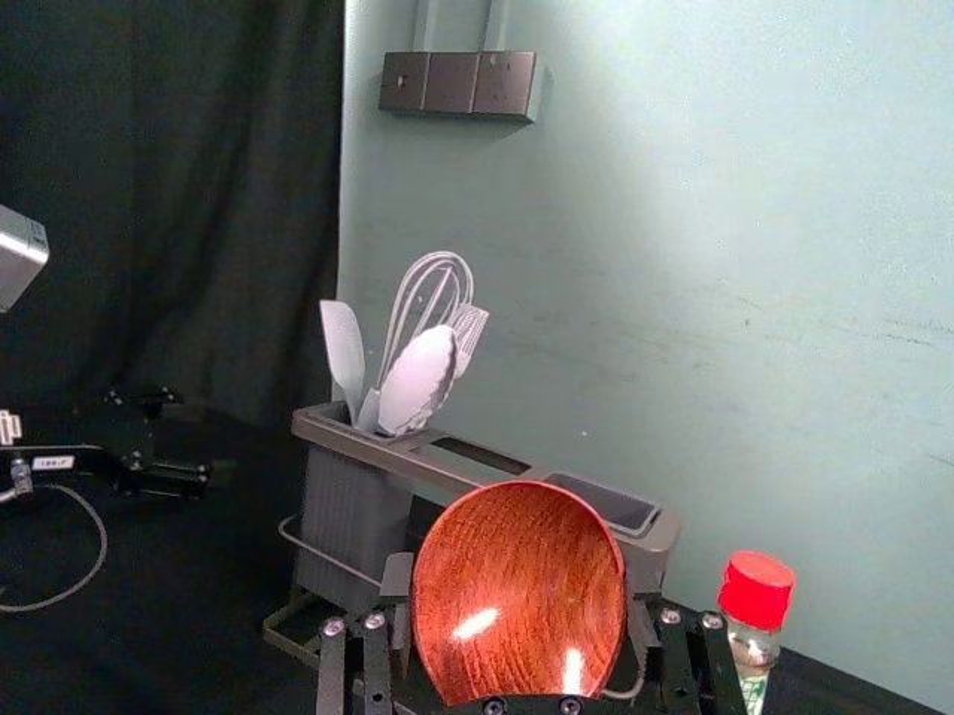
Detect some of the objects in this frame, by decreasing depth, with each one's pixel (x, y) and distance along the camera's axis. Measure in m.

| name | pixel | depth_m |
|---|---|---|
| white spatula | [342, 332] | 0.394 |
| gray utensil holder | [358, 498] | 0.361 |
| bottle with red cap | [755, 596] | 0.272 |

